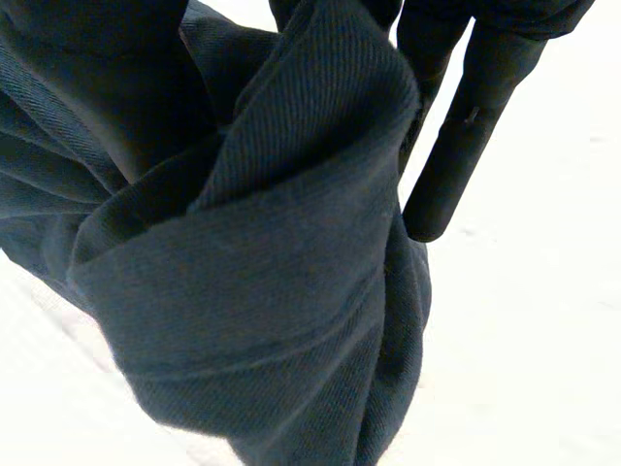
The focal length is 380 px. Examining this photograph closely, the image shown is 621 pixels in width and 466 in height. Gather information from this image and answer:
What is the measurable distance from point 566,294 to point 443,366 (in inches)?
6.94

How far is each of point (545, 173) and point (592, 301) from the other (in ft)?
0.56

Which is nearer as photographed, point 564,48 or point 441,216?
point 441,216

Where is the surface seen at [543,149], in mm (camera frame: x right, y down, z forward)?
(321, -110, 514)

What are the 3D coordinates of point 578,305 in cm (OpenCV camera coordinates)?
(33.4, 9.3, 46.5)

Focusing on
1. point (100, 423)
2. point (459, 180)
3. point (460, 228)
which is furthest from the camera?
point (460, 228)

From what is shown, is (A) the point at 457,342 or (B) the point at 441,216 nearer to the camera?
(B) the point at 441,216

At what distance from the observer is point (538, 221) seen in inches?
19.43

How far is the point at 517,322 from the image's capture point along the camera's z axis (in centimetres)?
47.0

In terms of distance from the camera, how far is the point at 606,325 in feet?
1.50

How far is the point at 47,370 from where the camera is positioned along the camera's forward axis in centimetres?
43.4

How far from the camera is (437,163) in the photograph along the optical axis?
127 millimetres

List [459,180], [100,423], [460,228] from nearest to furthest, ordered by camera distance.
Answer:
1. [459,180]
2. [100,423]
3. [460,228]

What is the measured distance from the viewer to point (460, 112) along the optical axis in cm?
12.2

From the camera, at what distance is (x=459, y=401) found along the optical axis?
0.46 m

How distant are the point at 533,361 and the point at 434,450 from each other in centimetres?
16.0

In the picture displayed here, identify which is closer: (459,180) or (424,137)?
(459,180)

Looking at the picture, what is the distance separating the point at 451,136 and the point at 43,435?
431 mm

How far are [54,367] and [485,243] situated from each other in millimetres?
553

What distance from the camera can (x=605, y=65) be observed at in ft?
1.74

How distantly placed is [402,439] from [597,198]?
1.294 ft

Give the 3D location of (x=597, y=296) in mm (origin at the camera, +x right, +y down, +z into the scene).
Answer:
(357, 82, 465)

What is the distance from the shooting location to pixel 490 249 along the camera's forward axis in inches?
19.41
